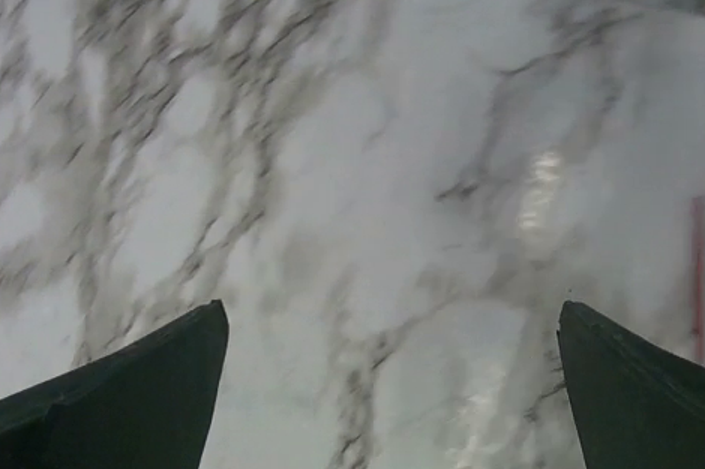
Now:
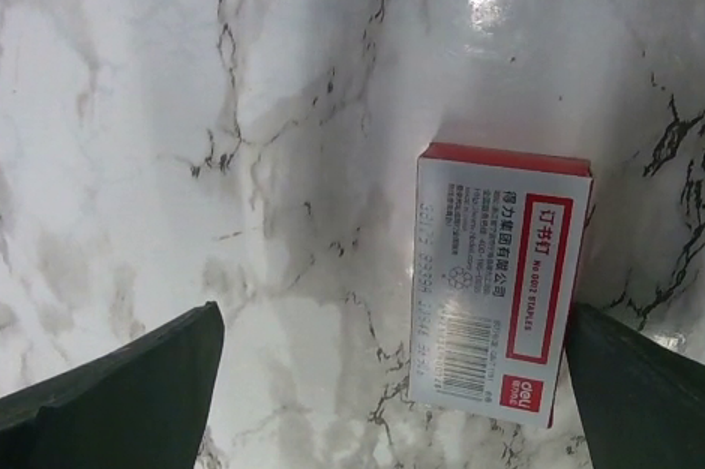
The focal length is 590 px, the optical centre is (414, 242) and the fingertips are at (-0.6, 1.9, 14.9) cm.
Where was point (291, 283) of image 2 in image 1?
[492, 289]
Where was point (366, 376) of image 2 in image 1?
[532, 375]
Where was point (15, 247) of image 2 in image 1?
[266, 239]
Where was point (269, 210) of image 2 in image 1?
[490, 230]
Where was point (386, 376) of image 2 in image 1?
[549, 376]
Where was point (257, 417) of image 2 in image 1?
[422, 406]
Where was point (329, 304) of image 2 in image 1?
[519, 308]
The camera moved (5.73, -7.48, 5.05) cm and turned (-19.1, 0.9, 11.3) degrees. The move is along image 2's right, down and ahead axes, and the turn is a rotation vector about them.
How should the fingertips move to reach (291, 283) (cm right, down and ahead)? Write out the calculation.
Match in image 1: (492, 289)
Lens distortion: small
With the camera's turn undone = (492, 289) rotated by (19.1, -0.9, -11.3) degrees = (473, 74)
Disparity in y = 74 - 283 = -209 px
Pixels from centre = 74 - 242 = -168 px
Depth = (focal length * move down - pixels from centre * move ahead) / disparity = (590 * (-7.48) - (-168) * 5.05) / (-209) = (-4413.2 - (-848.4)) / (-209) = -3564.8 / (-209) = 17.1 cm
Right of the camera = (x - centre x) * depth / focal length = (291 - 414) * 17.1 / 590 = -3.6 cm
Down from the camera = (y - centre y) * depth / focal length = (283 - 242) * 17.1 / 590 = 1.2 cm
From the fingertips = (right, down, depth) - fingertips = (-3.6, 1.2, 17.1) - (-0.6, 1.9, 14.9) = (-3.0, -0.7, 2.2) cm
Is that point where the fingertips would close? no
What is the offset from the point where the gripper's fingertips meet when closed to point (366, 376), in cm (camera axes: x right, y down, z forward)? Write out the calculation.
Match in image 1: (532, 375)
Lens distortion: small
With the camera's turn undone = (532, 375) rotated by (19.1, -0.9, -11.3) degrees = (525, 153)
Disparity in y = 153 - 376 = -223 px
Pixels from centre = 153 - 242 = -89 px
Depth = (focal length * move down - pixels from centre * move ahead) / disparity = (590 * (-7.48) - (-89) * 5.05) / (-223) = (-4413.2 - (-449.45)) / (-223) = -3963.75 / (-223) = 17.8 cm
Right of the camera = (x - centre x) * depth / focal length = (366 - 414) * 17.8 / 590 = -1.4 cm
Down from the camera = (y - centre y) * depth / focal length = (376 - 242) * 17.8 / 590 = 4.0 cm
From the fingertips = (right, down, depth) - fingertips = (-1.4, 4.0, 17.8) - (-0.6, 1.9, 14.9) = (-0.8, 2.1, 2.9) cm
Is that point where the fingertips would close? no
